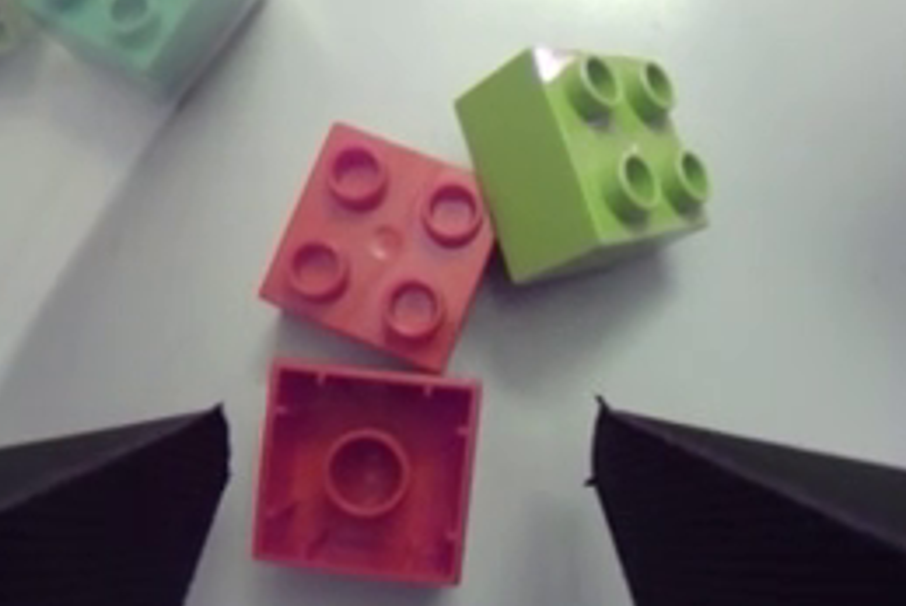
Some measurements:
In standard image pixel coordinates, would the check x(the lime-green square brick at (582, 162)) > x(the red square duplo brick at (365, 474)) pass?
[A] yes
[B] no

A

If the picture were rotated 90 degrees to the right, would the lime-green square brick at (582, 162) sit above or below the coral square brick at (379, 246)?
[A] above
[B] below

B

